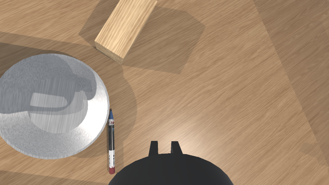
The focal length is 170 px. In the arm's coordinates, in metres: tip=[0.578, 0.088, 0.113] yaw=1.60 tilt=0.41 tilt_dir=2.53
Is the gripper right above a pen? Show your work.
Pen: pixel (111, 143)
Spot straight below the gripper: (135, 122)
Gap right in the image ~ -0.041 m
Gap up in the image ~ -0.032 m
Image right, in the arm's axes = (cos(yaw), sin(yaw)) = (cos(1.60), sin(1.60)) = (-0.029, 1.000)
Image up, in the arm's axes = (-sin(yaw), cos(yaw)) = (-1.000, -0.029)
Move = gap right * image right + gap up * image up = -0.041 * (-0.029, 1.000) + (-0.032) * (-1.000, -0.029) = (0.033, -0.040) m
New position = tip + move = (0.578, 0.088) + (0.033, -0.040) = (0.611, 0.048) m
Distance to move = sqrt(0.033**2 + (-0.040)**2) = 0.052 m
Lined up (within 0.02 m)? 0.052 >= 0.02, so no
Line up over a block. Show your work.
Block: pixel (123, 27)
Spot straight below the gripper: (135, 122)
Gap right in the image ~ -0.026 m
Gap up in the image ~ 0.140 m
Image right, in the arm's axes = (cos(yaw), sin(yaw)) = (cos(1.60), sin(1.60)) = (-0.029, 1.000)
Image up, in the arm's axes = (-sin(yaw), cos(yaw)) = (-1.000, -0.029)
Move = gap right * image right + gap up * image up = -0.026 * (-0.029, 1.000) + 0.140 * (-1.000, -0.029) = (-0.139, -0.030) m
New position = tip + move = (0.578, 0.088) + (-0.139, -0.030) = (0.439, 0.058) m
Distance to move = sqrt((-0.139)**2 + (-0.030)**2) = 0.142 m
Already lined up (within 0.02 m)? 0.142 >= 0.02, so no
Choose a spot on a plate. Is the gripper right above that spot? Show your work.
Plate: pixel (49, 106)
Spot straight below the gripper: (135, 122)
Gap right in the image ~ -0.131 m
Gap up in the image ~ 0.029 m
Image right, in the arm's axes = (cos(yaw), sin(yaw)) = (cos(1.60), sin(1.60)) = (-0.029, 1.000)
Image up, in the arm's axes = (-sin(yaw), cos(yaw)) = (-1.000, -0.029)
Move = gap right * image right + gap up * image up = -0.131 * (-0.029, 1.000) + 0.029 * (-1.000, -0.029) = (-0.025, -0.132) m
New position = tip + move = (0.578, 0.088) + (-0.025, -0.132) = (0.553, -0.044) m
Distance to move = sqrt((-0.025)**2 + (-0.132)**2) = 0.134 m
Lined up (within 0.02 m)? 0.134 >= 0.02, so no
